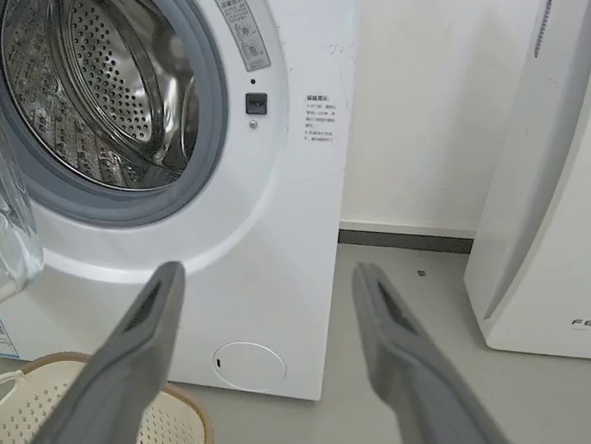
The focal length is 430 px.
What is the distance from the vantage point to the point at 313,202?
0.481 metres

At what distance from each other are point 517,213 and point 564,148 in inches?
5.00

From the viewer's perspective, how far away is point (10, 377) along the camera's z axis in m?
0.510

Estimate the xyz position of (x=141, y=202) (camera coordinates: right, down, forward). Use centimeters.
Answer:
(-20.0, -2.5, 53.7)

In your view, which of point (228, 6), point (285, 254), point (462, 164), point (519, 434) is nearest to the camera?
point (228, 6)

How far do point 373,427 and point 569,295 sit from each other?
0.377m

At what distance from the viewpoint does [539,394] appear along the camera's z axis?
723mm

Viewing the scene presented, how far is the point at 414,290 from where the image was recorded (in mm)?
955

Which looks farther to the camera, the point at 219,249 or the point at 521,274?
the point at 521,274

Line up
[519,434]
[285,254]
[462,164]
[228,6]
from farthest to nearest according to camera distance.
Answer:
1. [462,164]
2. [519,434]
3. [285,254]
4. [228,6]

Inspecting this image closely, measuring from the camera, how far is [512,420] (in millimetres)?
675

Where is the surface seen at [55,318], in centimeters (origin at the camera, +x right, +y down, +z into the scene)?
(-37.6, 14.9, 62.7)

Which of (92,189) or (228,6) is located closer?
(228,6)

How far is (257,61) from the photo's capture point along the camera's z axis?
0.432 m

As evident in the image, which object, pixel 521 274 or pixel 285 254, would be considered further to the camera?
pixel 521 274

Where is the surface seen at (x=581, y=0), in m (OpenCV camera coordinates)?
(0.343, -0.266, 0.545)

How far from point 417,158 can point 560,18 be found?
0.413m

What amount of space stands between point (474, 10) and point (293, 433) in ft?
2.668

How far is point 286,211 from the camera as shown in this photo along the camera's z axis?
49.1 cm

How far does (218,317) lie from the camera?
1.922 feet

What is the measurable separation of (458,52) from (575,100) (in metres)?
0.340

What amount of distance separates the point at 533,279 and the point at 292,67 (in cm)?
52.9

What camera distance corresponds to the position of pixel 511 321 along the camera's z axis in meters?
0.753
